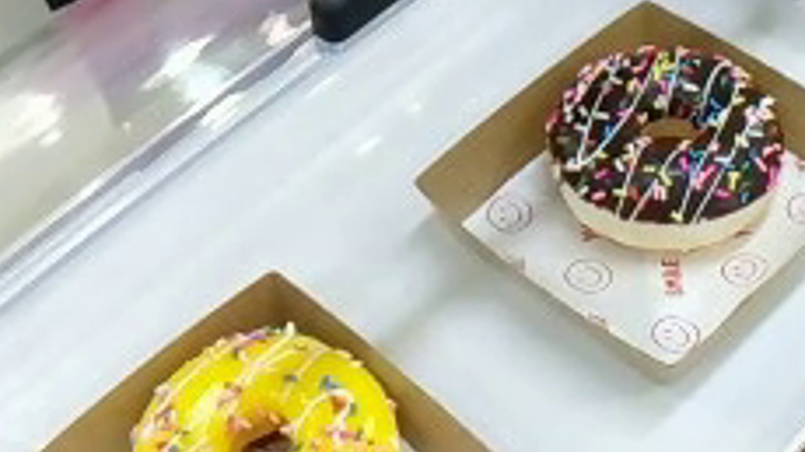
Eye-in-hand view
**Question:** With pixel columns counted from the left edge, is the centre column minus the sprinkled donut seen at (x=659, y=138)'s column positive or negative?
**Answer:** negative

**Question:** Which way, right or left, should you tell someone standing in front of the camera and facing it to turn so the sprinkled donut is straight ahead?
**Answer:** left

